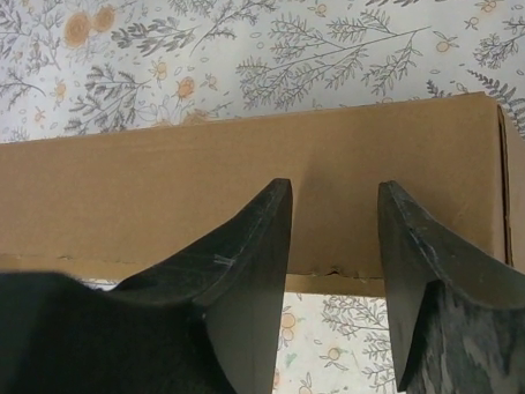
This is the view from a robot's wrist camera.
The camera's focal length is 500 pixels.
The distance separating the cardboard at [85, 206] from the fingertips is 11.8 centimeters.
